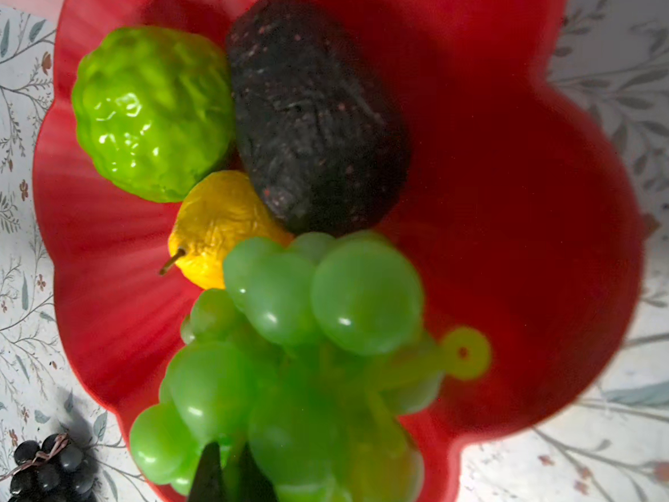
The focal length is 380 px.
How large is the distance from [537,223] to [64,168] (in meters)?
0.222

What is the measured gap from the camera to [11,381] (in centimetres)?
32.5

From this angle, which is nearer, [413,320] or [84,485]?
[413,320]

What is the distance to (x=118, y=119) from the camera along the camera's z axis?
0.429 feet

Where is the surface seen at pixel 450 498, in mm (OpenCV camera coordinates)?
(29, 63, 117)

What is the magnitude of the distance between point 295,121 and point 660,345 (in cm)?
12.5

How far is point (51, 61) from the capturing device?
250 millimetres

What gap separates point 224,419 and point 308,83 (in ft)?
0.297

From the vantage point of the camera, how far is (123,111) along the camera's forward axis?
0.130m

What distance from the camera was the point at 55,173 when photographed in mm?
190

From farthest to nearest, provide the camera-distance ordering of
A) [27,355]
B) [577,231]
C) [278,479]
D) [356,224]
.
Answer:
[27,355]
[356,224]
[577,231]
[278,479]

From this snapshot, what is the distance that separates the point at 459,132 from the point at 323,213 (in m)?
0.048

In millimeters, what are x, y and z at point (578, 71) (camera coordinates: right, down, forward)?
(72, -52, 142)

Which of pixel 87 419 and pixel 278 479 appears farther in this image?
pixel 87 419

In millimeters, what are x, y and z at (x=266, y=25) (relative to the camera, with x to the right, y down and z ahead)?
(-23, -70, 124)

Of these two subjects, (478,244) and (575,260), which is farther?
(478,244)

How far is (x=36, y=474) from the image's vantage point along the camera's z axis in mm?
242

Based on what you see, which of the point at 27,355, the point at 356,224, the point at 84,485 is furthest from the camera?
the point at 27,355

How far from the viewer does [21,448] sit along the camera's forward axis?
0.803 feet

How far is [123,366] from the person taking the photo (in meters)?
0.196

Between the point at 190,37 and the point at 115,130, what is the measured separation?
4.8cm

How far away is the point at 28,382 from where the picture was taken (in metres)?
0.311

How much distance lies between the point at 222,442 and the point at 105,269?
16.2 centimetres
